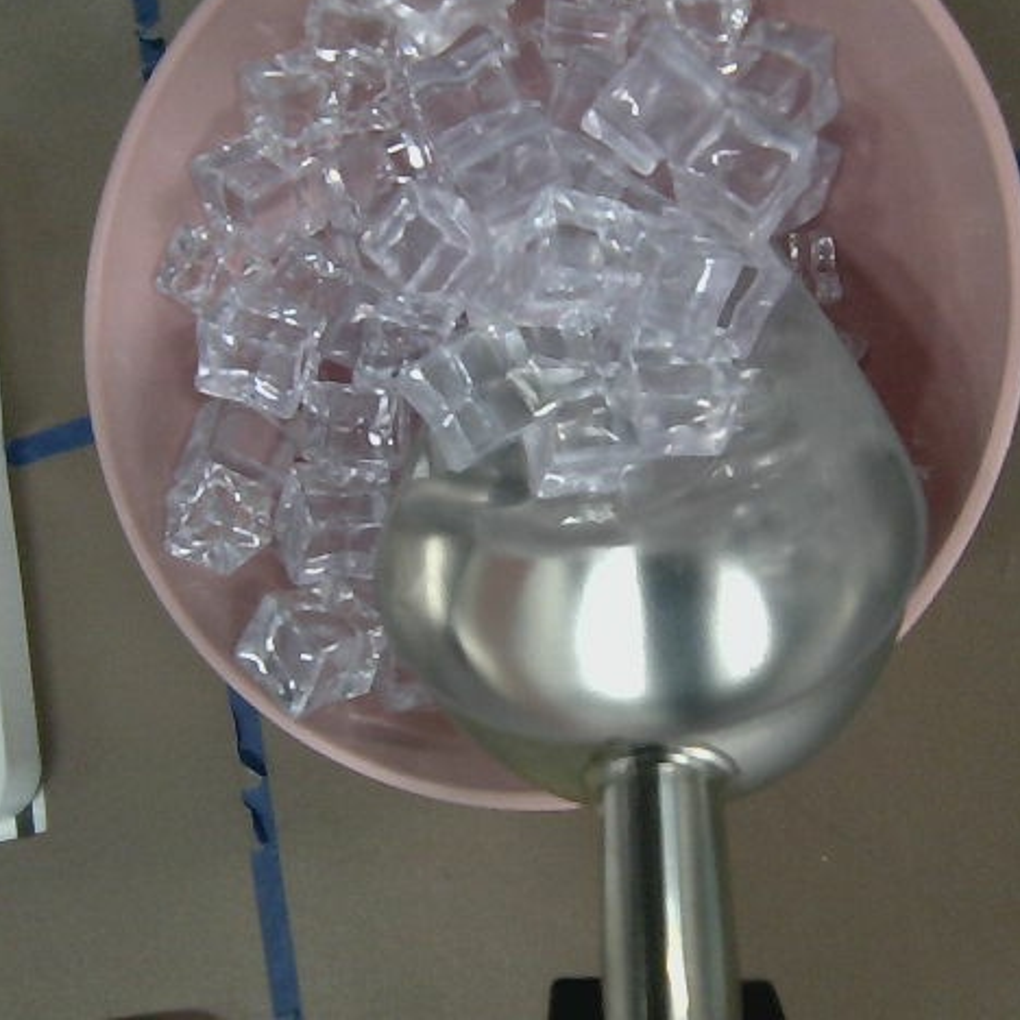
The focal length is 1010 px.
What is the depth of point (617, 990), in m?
0.13
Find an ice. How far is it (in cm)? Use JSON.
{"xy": [317, 650], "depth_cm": 23.3}
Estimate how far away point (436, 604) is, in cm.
16.3
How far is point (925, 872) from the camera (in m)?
0.27
